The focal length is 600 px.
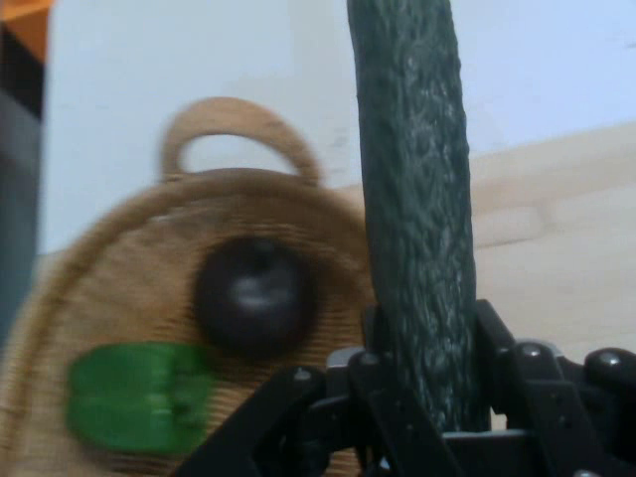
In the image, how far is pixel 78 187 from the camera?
1.596 feet

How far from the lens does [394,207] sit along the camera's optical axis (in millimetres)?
160

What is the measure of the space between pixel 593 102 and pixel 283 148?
217 mm

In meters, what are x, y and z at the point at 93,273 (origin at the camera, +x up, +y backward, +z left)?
(-0.023, -0.381, 0.141)

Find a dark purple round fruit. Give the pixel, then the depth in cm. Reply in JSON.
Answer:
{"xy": [253, 296], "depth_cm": 34.8}

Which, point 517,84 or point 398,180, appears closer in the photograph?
point 398,180

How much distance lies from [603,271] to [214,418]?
0.255 meters

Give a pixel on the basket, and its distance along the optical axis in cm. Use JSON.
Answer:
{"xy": [120, 288], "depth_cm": 38.3}

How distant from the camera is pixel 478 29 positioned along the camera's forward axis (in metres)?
0.466

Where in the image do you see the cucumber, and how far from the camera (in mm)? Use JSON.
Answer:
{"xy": [418, 199], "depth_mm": 158}

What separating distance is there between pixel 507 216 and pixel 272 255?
16.1 centimetres

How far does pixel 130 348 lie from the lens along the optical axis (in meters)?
0.354

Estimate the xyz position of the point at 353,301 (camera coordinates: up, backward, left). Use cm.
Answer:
(-3.9, -36.8, -2.1)

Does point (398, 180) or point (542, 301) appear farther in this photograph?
point (542, 301)

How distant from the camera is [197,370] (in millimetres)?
363

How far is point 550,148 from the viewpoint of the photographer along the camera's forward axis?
0.414 metres

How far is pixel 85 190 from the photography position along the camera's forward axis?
1.586 feet

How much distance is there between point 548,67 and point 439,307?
0.343 metres

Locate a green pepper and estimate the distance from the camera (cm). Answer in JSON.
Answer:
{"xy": [138, 397], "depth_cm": 34.4}

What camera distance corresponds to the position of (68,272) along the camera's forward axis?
375 mm
